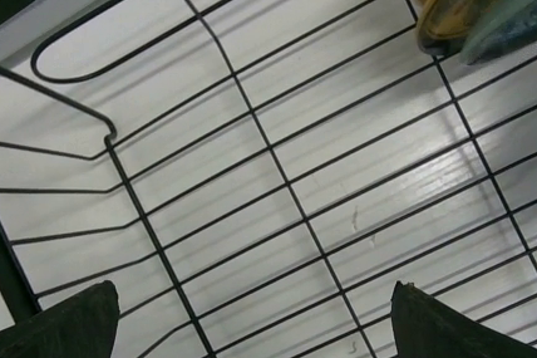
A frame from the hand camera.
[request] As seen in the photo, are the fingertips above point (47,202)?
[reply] No
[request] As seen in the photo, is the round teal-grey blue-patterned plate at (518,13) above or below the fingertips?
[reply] Above
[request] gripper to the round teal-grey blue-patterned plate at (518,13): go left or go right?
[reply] Right
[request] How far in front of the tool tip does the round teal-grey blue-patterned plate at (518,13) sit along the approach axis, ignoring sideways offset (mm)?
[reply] 116 mm
